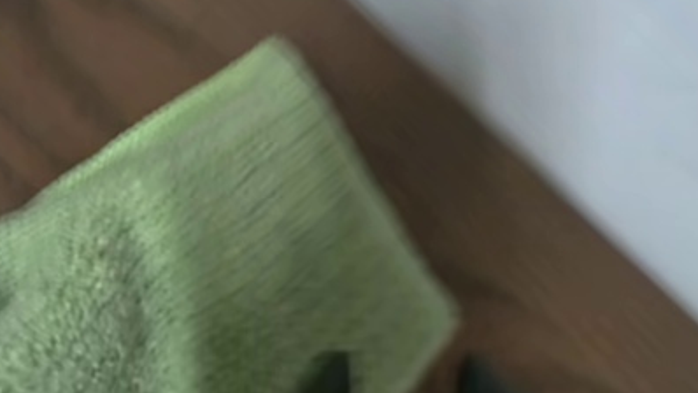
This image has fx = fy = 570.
The distance from the camera to pixel x=332, y=320 is 0.178 m.
The distance from the camera to pixel x=270, y=141 is 0.173 m.
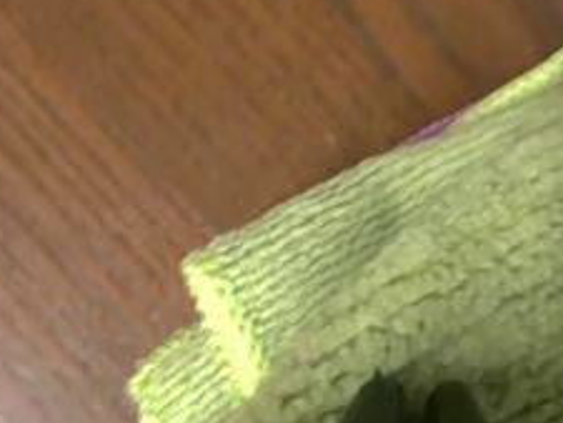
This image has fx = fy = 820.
The distance from the camera to pixel x=364, y=58 is 0.170 m.
The distance from the camera to pixel x=471, y=379 is 0.091 m.
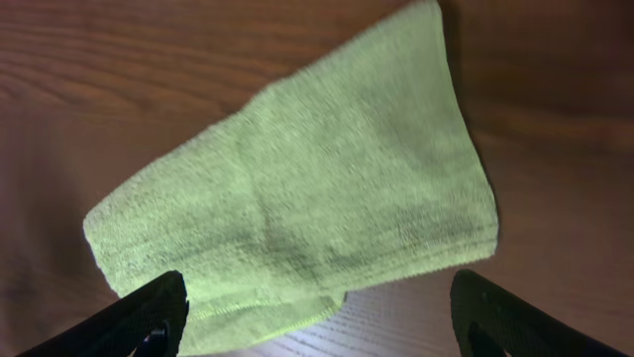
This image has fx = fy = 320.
The distance from the camera to pixel x=593, y=190 is 0.178 m.
The distance from the camera to pixel x=184, y=72 is 0.254 m.
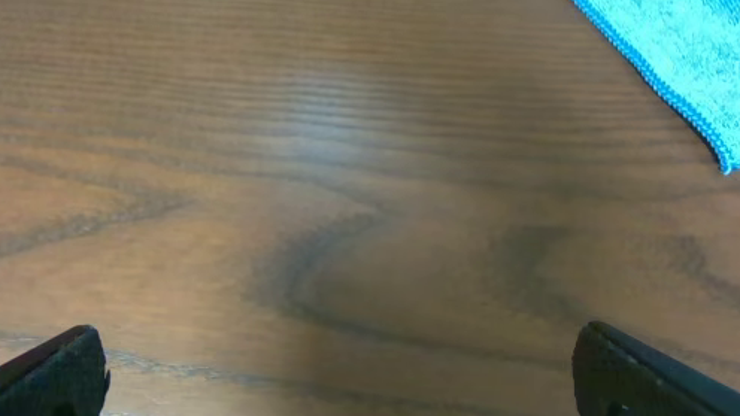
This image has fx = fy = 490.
The distance from the camera to pixel x=337, y=208 is 0.200 m.
The distance from the camera to pixel x=169, y=284 is 0.180 m.
